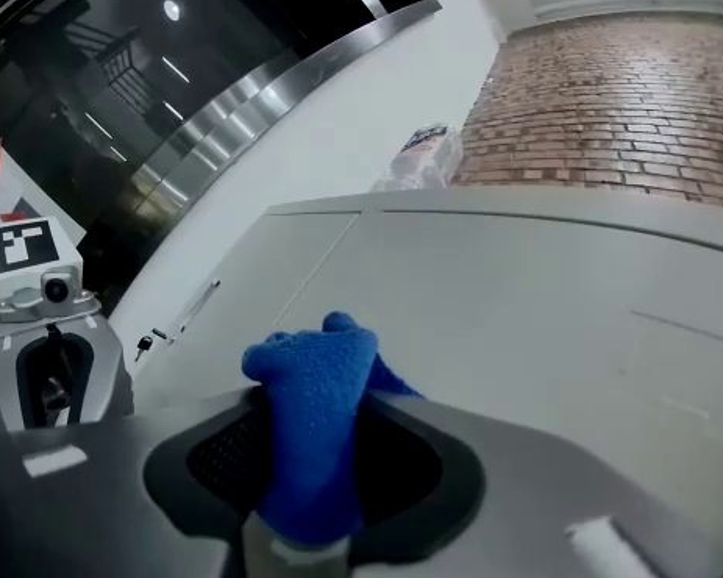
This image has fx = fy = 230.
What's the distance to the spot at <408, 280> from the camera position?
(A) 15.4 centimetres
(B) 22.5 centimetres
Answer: (A) 15.4 centimetres
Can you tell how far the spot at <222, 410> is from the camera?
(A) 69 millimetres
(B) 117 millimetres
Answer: (A) 69 millimetres
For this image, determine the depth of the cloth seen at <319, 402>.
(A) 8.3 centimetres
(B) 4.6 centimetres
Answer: (A) 8.3 centimetres
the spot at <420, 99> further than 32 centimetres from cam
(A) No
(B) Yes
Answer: (B) Yes
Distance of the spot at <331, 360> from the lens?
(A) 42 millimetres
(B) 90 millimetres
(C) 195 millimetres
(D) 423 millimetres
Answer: (B) 90 millimetres
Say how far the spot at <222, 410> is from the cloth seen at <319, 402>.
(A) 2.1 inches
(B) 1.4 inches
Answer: (B) 1.4 inches
